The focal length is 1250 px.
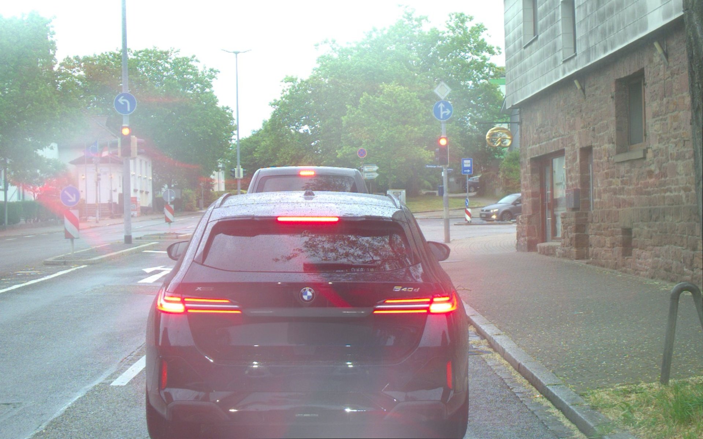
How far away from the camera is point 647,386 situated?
29.7 feet

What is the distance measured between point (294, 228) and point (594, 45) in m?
15.5

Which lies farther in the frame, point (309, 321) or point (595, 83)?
point (595, 83)

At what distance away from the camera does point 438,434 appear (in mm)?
6590

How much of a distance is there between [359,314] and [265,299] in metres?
0.52

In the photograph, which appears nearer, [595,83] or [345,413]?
[345,413]

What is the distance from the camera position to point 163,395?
660 cm

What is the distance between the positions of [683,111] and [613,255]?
418cm

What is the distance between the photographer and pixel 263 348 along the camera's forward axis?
21.7 ft

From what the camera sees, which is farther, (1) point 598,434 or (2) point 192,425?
(1) point 598,434

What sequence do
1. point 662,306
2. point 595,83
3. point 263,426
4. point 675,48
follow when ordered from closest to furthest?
point 263,426 < point 662,306 < point 675,48 < point 595,83

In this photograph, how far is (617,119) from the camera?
20770mm

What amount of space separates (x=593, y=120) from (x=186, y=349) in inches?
666

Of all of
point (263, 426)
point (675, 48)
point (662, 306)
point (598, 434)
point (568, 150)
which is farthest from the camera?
point (568, 150)

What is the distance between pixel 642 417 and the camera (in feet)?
25.5

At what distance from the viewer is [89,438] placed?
6.78 metres

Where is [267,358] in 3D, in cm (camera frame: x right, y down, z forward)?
(-44, 76, 672)

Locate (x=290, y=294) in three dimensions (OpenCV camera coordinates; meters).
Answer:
(-0.31, 0.42, 6.61)

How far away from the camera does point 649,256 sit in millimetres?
18679

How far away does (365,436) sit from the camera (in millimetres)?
6586

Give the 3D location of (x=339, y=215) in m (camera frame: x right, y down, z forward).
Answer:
(-0.05, 0.00, 6.63)

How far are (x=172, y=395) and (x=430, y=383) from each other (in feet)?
4.48

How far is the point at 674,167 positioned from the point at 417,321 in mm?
11872
